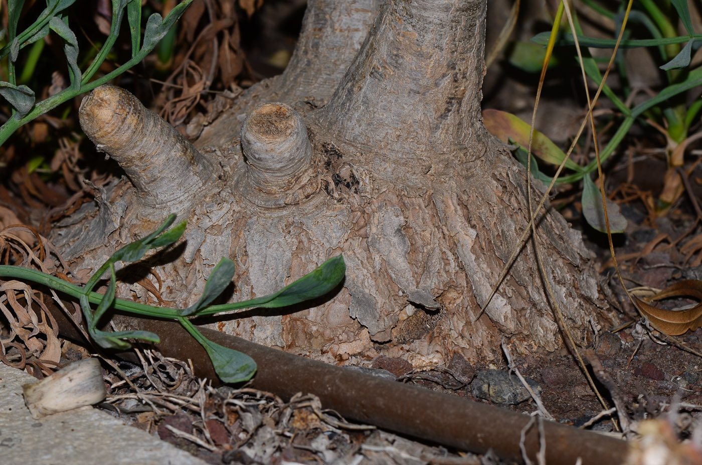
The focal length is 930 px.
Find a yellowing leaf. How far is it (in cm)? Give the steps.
Location: (521, 137)
Edges: (482, 112), (582, 170)
Size in the image = sqrt((582 - 482)^2 + (170 - 112)^2) = 116 px
Physical size: about 6.3 cm
Depth = focal length * physical size / size in the image = 930 * 6.3 / 116 = 50.5 cm
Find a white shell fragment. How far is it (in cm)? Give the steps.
Location: (66, 389)
Edges: (26, 405), (102, 375)
Size in the image = sqrt((102 - 26)^2 + (405 - 375)^2) = 82 px
Physical size: about 3.3 cm
Depth = focal length * physical size / size in the image = 930 * 3.3 / 82 = 37.4 cm
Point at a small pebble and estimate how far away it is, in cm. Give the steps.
Location: (501, 387)
Edges: (471, 383), (540, 392)
Size in the image = sqrt((540 - 471)^2 + (392 - 383)^2) = 70 px
Physical size: about 3.1 cm
Depth = focal length * physical size / size in the image = 930 * 3.1 / 70 = 41.2 cm
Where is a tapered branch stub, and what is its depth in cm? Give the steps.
Location: (145, 148)
Edges: (89, 95), (197, 197)
Size in the image = sqrt((197 - 89)^2 + (197 - 95)^2) = 149 px
Physical size: about 7.0 cm
Depth = focal length * physical size / size in the image = 930 * 7.0 / 149 = 43.7 cm
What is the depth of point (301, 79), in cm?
51.9
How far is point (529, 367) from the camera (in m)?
0.44
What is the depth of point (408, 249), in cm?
44.1
